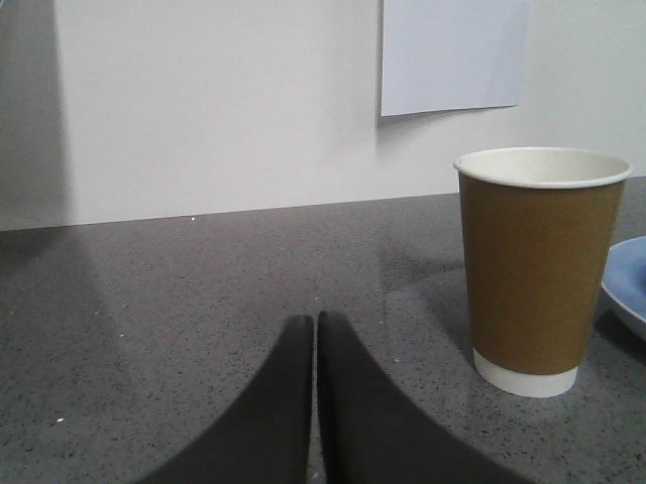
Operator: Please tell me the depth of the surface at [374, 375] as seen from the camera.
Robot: I'd say 8.7 cm.
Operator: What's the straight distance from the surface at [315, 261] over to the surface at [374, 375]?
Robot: My estimate is 41.5 cm.
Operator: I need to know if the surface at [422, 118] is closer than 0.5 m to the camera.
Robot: Nope
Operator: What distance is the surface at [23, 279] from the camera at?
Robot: Looks like 50.4 cm.
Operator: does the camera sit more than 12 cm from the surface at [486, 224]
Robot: Yep
